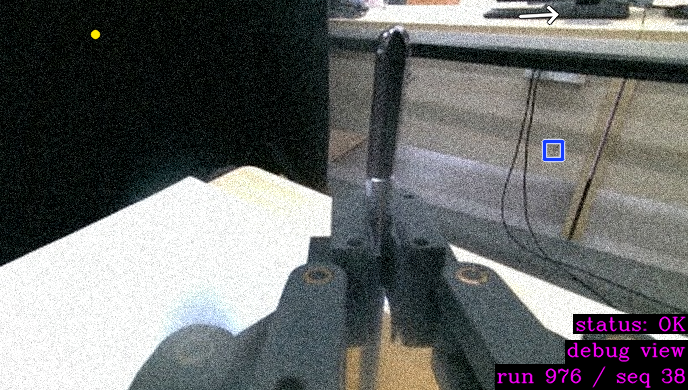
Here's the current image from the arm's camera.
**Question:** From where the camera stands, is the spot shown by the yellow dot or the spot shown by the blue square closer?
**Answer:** The spot shown by the yellow dot.

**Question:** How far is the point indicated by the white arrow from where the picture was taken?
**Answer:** 116.3 cm.

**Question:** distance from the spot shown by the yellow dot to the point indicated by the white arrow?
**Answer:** 131.7 cm.

